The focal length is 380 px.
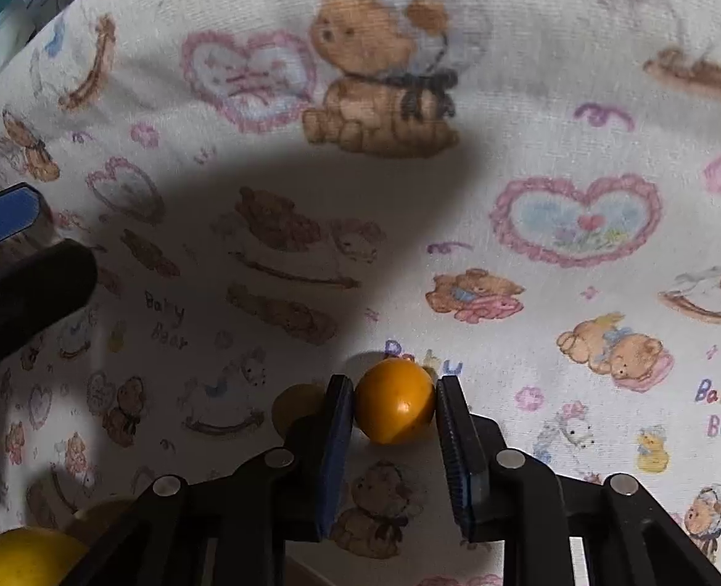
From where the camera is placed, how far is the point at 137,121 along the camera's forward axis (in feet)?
0.228

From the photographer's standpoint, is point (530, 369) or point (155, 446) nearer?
point (530, 369)

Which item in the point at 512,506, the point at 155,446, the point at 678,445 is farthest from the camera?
the point at 155,446

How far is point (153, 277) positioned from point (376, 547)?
13.5cm

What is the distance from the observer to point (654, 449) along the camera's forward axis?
0.104m

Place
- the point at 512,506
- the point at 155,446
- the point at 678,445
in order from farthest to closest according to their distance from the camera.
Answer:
the point at 155,446 → the point at 678,445 → the point at 512,506

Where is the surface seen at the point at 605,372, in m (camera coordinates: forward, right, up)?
(0.114, 0.088, -0.029)

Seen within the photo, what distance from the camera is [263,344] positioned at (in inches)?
6.31

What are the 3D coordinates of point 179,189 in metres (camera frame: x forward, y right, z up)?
(0.088, -0.048, 0.026)

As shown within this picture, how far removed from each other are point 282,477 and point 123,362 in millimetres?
160

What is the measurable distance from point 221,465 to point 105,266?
10.4cm

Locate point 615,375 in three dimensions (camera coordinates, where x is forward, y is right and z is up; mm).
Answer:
(113, 92, -31)

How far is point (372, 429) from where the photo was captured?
0.372 ft

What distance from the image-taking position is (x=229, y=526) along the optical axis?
56 millimetres

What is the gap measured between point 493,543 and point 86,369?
0.765 feet

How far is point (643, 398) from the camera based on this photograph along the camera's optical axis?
0.111 m

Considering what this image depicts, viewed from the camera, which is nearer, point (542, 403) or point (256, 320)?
point (542, 403)

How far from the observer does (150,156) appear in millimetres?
79

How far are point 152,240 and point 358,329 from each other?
7.8 centimetres

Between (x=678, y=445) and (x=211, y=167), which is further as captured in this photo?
(x=678, y=445)

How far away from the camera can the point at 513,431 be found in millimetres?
124

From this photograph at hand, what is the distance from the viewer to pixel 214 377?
6.46 inches

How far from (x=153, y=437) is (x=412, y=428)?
12.9 centimetres
